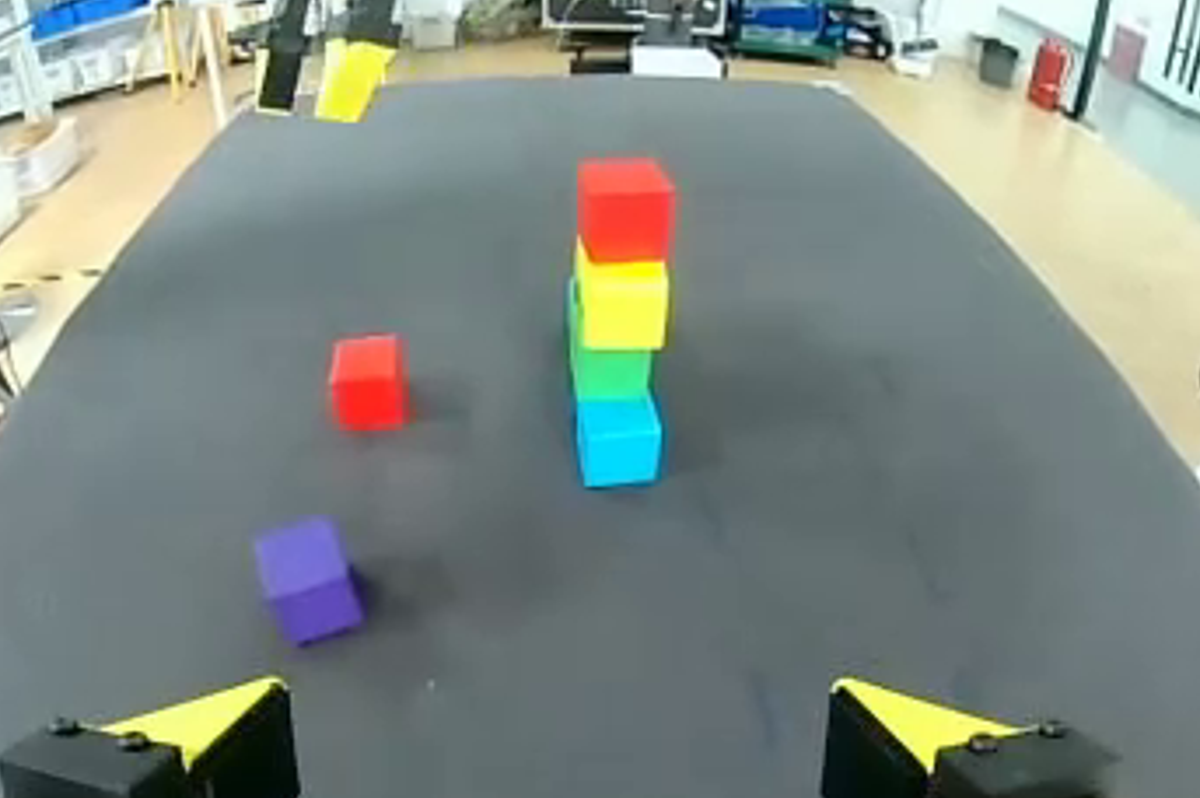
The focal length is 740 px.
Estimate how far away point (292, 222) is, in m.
0.488
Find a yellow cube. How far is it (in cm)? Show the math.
Position in the image: (620, 299)
Edge pixels: (579, 295), (666, 295)
Size in the image = 666 - 579 = 87 px
Physical size ≈ 3.2 cm
Distance from the camera = focal length × physical size / size in the image = 740 × 3.2 / 87 = 27.2 cm
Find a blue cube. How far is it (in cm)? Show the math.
Position in the image: (620, 432)
Edge pixels: (618, 402), (623, 485)
Size in the image = √((623 - 618)² + (485 - 402)²) = 83 px
Physical size ≈ 3.5 cm
Distance from the camera = focal length × physical size / size in the image = 740 × 3.5 / 83 = 31.2 cm
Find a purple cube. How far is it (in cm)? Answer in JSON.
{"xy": [309, 596], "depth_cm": 23.4}
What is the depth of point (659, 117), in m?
0.642
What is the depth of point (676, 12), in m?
2.323
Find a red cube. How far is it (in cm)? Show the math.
Position in the image: (620, 187)
Edge pixels: (579, 210), (673, 210)
Size in the image = 673 - 579 = 94 px
Physical size ≈ 3.4 cm
Distance from the camera = focal length × physical size / size in the image = 740 × 3.4 / 94 = 26.8 cm
